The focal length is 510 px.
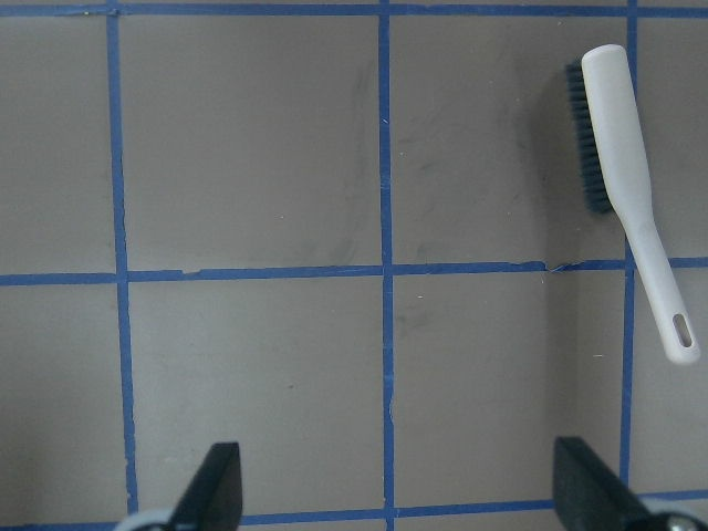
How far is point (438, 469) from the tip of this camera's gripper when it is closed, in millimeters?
378

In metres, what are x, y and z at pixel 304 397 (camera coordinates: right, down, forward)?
(-0.054, 0.130, 0.490)

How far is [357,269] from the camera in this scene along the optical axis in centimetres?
48.5

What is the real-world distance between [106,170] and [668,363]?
57.1 centimetres

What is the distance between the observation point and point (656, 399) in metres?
0.51

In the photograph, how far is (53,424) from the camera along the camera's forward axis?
0.48m

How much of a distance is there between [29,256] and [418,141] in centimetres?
37.3

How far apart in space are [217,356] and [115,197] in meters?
0.17

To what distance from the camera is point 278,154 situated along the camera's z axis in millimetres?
472

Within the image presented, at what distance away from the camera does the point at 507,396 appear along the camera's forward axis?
19.79 inches

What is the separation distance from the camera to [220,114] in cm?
46.6

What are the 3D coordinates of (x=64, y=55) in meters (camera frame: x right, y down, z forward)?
(-0.264, -0.184, 0.454)

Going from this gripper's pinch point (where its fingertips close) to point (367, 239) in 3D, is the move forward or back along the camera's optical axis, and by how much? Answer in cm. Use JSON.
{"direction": "forward", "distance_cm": 32.4}

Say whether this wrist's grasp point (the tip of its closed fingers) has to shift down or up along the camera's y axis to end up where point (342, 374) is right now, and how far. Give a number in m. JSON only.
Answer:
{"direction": "down", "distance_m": 0.048}

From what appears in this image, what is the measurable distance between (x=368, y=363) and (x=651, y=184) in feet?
0.99

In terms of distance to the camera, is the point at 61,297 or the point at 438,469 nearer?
the point at 61,297

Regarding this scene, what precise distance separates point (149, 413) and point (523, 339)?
0.36 metres

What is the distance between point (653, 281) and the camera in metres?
0.43

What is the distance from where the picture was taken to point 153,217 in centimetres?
46.9

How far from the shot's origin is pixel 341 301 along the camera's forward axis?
0.49 m

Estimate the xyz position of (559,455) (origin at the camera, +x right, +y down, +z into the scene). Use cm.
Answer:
(5.5, 5.3, 14.1)

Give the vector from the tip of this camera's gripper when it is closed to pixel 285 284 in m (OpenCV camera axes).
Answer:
(-0.081, -0.039, 0.322)

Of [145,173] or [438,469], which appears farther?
[438,469]

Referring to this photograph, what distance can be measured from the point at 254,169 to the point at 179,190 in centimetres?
7.1
